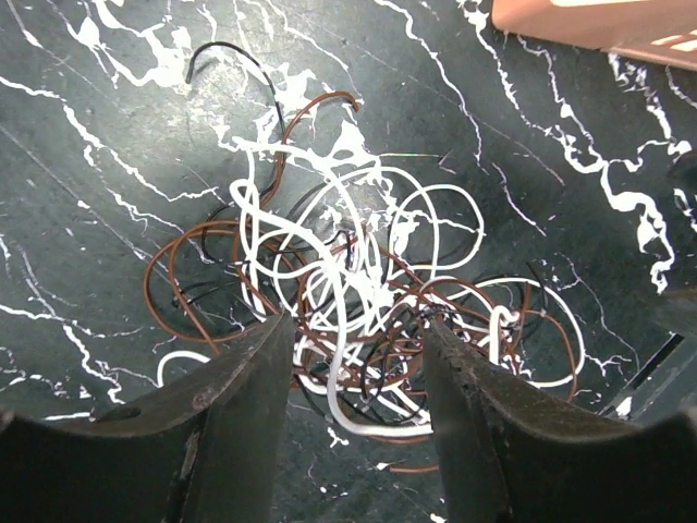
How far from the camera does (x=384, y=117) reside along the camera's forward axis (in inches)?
8.80

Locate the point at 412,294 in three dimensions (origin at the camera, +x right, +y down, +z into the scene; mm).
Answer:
(33, 17, 246)

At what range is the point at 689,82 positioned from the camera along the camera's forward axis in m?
0.270

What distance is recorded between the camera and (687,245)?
29.5 centimetres

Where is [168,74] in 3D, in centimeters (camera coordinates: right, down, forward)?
(-7.4, -7.7, 19.5)

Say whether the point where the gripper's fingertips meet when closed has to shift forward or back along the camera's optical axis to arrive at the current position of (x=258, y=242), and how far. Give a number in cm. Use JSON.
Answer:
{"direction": "forward", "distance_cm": 6.4}

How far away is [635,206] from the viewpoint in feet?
0.909

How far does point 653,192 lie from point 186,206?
26.7 cm

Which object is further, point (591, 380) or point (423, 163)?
point (591, 380)

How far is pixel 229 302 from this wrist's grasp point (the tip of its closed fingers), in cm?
9.2

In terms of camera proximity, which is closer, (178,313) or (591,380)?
(178,313)

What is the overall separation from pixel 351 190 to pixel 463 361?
0.455 feet

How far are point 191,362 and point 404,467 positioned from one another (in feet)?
0.447

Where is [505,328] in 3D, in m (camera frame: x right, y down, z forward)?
(0.090, 0.038, 0.267)

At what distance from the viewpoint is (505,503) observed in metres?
0.064

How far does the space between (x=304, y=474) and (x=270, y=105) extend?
0.616 feet

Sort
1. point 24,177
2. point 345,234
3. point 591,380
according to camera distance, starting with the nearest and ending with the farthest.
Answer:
point 24,177, point 345,234, point 591,380

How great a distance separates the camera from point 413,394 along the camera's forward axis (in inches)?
10.21

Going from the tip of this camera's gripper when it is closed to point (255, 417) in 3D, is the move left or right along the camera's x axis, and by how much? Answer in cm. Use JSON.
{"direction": "left", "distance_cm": 2.2}

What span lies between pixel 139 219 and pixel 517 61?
0.646 ft

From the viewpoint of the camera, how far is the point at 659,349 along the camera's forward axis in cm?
30.8

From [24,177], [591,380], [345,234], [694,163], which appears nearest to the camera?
[694,163]

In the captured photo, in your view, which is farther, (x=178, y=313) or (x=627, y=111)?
(x=627, y=111)

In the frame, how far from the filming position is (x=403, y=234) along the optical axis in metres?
0.238

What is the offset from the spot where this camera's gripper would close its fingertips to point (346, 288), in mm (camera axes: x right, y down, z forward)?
(-3, -6, 86)

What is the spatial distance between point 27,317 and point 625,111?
31.7cm

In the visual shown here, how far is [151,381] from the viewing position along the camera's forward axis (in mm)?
218
